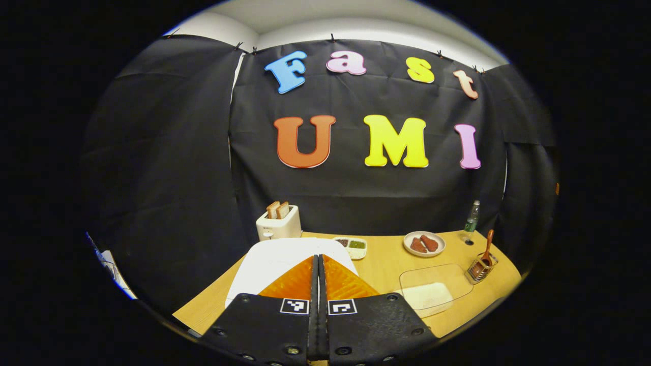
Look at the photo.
The pale wooden worktop at [386, 264] has a depth from the camera of 48 cm.
In camera coordinates, the white toaster at [278, 223] has a depth of 53 cm.
The direct distance between the pale wooden worktop at [386, 264] and pixel [218, 231] works out to 82 cm.
Pixel [406, 201] has a depth from the camera of 77 cm.
Between pixel [294, 252] and pixel [316, 155], the one closer to the camera is pixel [294, 252].
From the lens, pixel [455, 223] is about 75 cm away.
